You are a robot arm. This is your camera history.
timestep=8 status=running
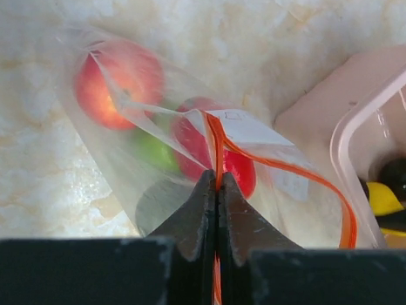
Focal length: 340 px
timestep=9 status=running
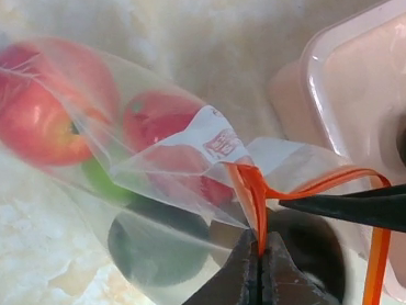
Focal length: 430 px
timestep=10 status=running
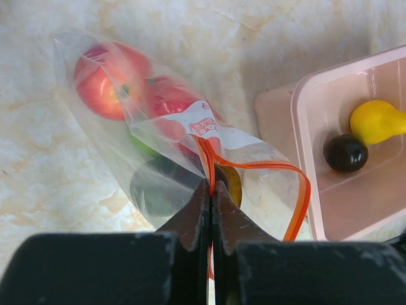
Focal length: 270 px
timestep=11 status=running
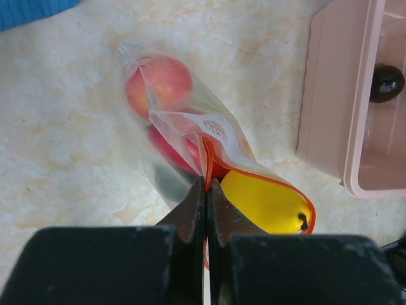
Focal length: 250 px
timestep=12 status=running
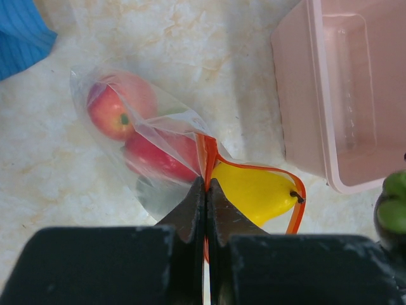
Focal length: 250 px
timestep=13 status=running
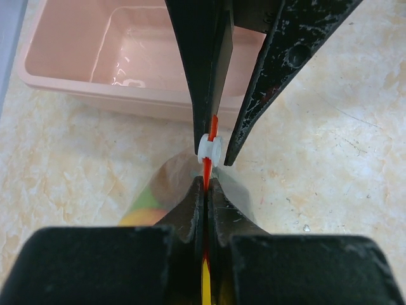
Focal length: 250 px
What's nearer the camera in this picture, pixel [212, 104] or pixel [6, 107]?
pixel [212, 104]
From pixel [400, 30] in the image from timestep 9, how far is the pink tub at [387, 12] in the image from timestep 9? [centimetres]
about 18.7 cm
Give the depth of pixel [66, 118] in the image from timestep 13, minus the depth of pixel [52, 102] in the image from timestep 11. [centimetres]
11.2 cm
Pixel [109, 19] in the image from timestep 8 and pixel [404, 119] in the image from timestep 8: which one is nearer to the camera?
pixel [109, 19] in the image from timestep 8
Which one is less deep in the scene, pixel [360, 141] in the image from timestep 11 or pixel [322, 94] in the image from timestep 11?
pixel [360, 141] in the image from timestep 11
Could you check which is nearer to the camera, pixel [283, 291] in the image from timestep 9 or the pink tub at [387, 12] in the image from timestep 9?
pixel [283, 291] in the image from timestep 9
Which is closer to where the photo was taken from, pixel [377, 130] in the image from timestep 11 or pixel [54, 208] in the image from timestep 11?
pixel [54, 208] in the image from timestep 11
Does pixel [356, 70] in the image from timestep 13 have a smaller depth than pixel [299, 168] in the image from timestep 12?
yes
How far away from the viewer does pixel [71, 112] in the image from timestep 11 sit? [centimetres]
about 33.0 cm
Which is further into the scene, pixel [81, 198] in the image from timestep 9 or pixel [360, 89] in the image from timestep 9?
pixel [360, 89] in the image from timestep 9
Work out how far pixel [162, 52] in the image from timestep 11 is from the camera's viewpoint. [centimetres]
about 34.3 cm
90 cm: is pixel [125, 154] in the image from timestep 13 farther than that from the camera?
no
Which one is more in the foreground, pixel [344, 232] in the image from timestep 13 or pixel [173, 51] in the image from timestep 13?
pixel [344, 232] in the image from timestep 13
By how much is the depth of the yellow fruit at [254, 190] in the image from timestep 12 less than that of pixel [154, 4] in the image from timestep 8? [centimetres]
12.1 cm
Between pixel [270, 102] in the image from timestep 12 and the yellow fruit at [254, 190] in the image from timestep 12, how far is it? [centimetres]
about 26.9 cm
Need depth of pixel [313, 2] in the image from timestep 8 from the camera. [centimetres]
about 41.6 cm
